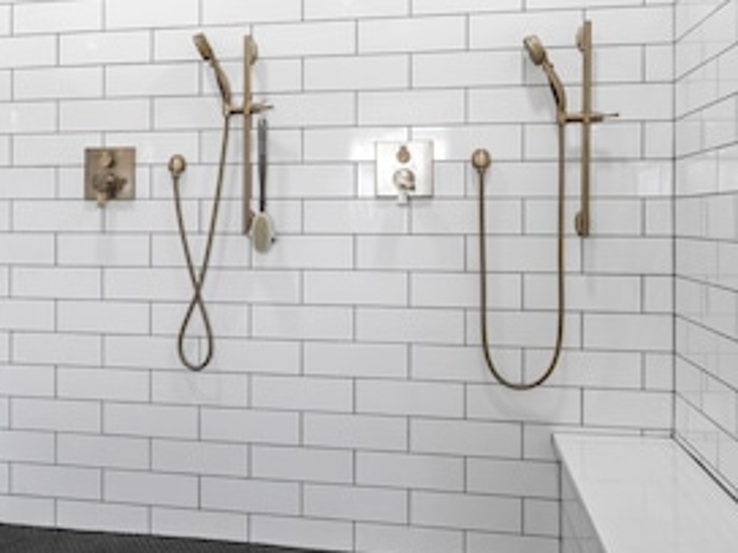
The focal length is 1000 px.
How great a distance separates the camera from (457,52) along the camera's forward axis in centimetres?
314

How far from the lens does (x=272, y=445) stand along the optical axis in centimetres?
327

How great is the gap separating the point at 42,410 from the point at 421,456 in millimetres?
1270

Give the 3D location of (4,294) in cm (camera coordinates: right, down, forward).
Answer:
(-126, 7, 331)

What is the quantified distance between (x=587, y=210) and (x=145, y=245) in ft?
4.53

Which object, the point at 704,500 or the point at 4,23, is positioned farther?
the point at 4,23

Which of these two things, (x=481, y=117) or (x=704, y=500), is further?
(x=481, y=117)

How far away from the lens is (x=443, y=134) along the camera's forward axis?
3154 millimetres

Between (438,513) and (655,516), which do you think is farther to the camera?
(438,513)

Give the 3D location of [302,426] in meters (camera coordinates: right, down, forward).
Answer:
(-0.22, 0.48, 3.26)

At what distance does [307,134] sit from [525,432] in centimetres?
113

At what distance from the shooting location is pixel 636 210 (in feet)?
10.3

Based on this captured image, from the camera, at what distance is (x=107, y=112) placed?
3.23 metres

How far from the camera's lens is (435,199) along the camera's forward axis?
3167mm

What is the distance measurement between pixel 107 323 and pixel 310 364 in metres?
0.70

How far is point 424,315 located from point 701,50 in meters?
1.08

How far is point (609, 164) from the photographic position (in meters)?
3.14

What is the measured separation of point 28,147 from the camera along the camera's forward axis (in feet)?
10.7

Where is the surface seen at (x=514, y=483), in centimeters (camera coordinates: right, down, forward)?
(42, 63, 323)

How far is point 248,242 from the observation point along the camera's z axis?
10.6 ft

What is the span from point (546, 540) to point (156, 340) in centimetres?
136
